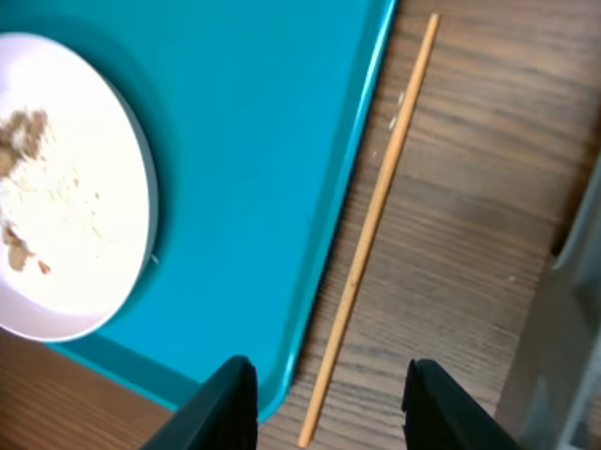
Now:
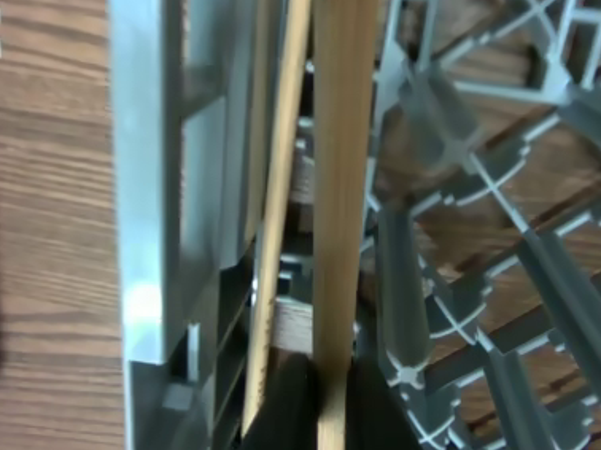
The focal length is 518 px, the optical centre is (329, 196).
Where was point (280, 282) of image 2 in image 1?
hidden
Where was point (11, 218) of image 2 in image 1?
[353, 256]
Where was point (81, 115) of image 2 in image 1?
[442, 182]
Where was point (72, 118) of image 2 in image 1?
[434, 183]
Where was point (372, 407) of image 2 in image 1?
on the gripper
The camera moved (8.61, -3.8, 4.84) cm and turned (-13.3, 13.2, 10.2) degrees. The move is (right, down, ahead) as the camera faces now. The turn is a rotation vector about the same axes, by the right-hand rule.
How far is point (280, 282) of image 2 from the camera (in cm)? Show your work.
Same point in image 1: hidden, so can't triangulate
Depth by eye ≈ 19.9 cm
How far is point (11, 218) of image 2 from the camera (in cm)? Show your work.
Same point in image 1: (353, 256)
Lens distortion: small
Without the rotation = (353, 256) rotated by (13.3, -13.2, -10.2) degrees = (232, 141)
Shift in x = 232 − 11 = 221 px
Pixels from centre = 232 − 329 = -97 px
Depth = (focal length × move right − pixels from centre × move ahead) ÷ shift = (518 × 8.61 − (-97) × 4.84) ÷ 221 = (4459.98 − (-469.48)) ÷ 221 = 4929.46 ÷ 221 = 22.3 cm
